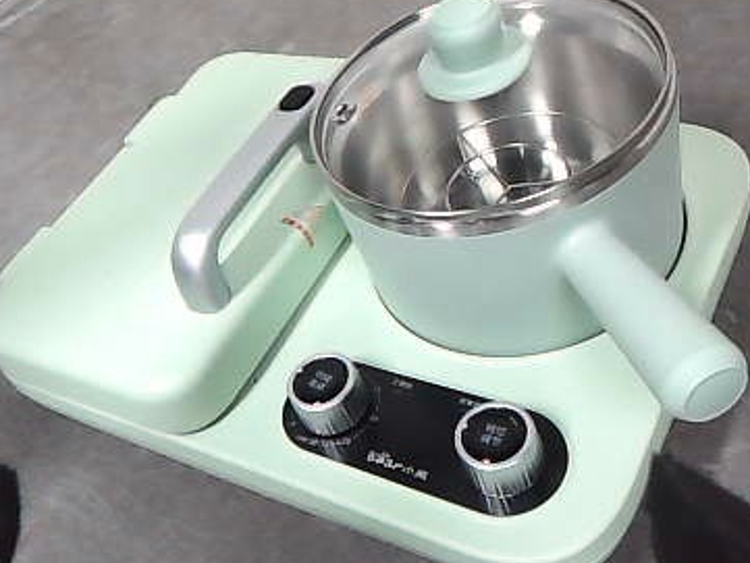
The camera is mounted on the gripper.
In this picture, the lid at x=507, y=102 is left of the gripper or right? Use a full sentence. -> To center on the lid at x=507, y=102, the arm must translate right.
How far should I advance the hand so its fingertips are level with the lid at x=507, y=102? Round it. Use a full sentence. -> Looking down the gripper's axis, the fingertips are behind the lid at x=507, y=102 by 30 centimetres.
